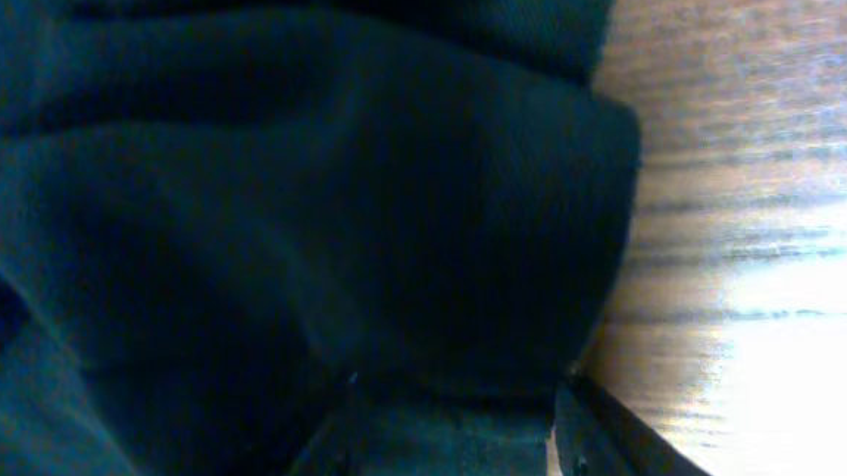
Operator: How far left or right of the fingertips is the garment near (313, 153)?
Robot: 2.6 cm to the left.
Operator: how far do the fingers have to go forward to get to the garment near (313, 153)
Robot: 1.1 cm.
